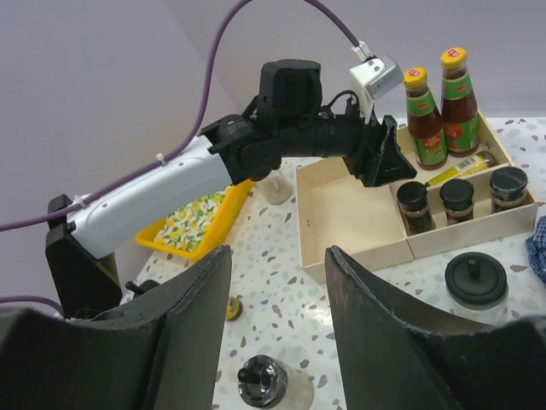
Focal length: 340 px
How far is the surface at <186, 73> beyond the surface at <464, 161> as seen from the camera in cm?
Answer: Approximately 36.9 cm.
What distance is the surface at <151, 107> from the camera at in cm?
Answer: Approximately 84.6 cm.
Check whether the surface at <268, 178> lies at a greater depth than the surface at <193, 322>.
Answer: Yes.
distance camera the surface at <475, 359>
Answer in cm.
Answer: Approximately 4.0 cm.
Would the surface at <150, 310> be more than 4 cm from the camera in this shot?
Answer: Yes.
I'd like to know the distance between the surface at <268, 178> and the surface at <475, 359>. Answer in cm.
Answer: Approximately 65.9 cm.
